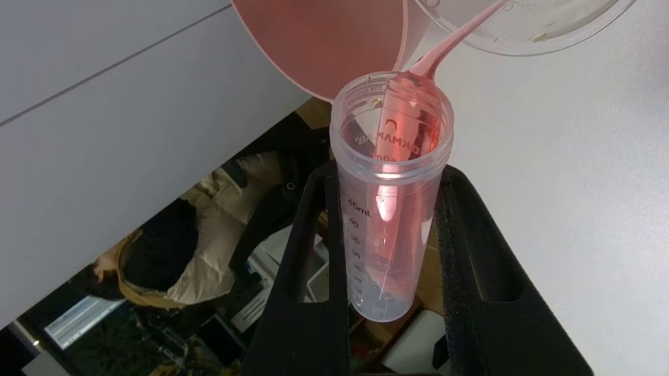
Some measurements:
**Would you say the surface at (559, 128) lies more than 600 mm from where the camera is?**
No

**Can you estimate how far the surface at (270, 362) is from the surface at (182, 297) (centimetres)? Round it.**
113 cm

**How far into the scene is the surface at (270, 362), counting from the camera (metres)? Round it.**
0.07 m

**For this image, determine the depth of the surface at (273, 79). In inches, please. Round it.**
27 in

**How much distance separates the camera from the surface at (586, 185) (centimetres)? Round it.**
26 cm

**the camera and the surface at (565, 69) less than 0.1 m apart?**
No

